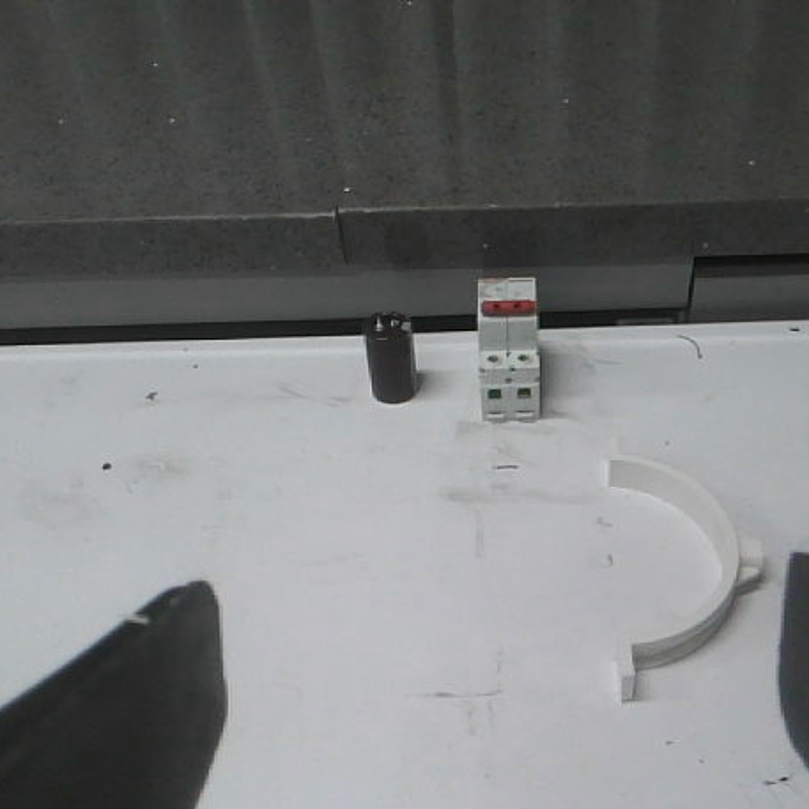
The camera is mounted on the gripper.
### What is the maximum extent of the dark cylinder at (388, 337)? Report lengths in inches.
Approx. 2.3 in

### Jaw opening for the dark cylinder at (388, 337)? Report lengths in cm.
Approx. 2.6 cm

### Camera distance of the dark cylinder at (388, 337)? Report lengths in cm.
Approx. 51.1 cm

